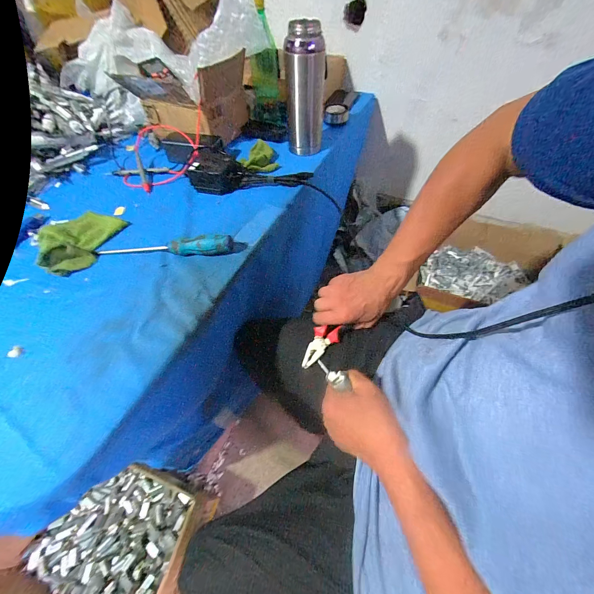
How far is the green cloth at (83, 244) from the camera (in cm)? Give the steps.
Opposite edges: (38, 253), (129, 224)
True size across the line of sight: about 16.6 cm
Size in pixels = sqrt((129 - 38)^2 + (253 - 224)^2) = 96 px
Focal length: about 270 px
Depth = focal length * true size / size in pixels = 270 * 16.6 / 96 = 46.7 cm
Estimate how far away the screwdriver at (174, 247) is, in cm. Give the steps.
Opposite edges: (99, 251), (232, 250)
True size across the line of sight: about 22.1 cm
Size in pixels = sqrt((232 - 99)^2 + (251 - 250)^2) = 133 px
Depth = focal length * true size / size in pixels = 270 * 22.1 / 133 = 44.9 cm
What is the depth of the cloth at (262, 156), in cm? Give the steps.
Opposite edges: (250, 148), (275, 170)
True size across the line of sight: about 7.6 cm
Size in pixels = sqrt((275 - 250)^2 + (170 - 148)^2) = 33 px
Depth = focal length * true size / size in pixels = 270 * 7.6 / 33 = 62.2 cm
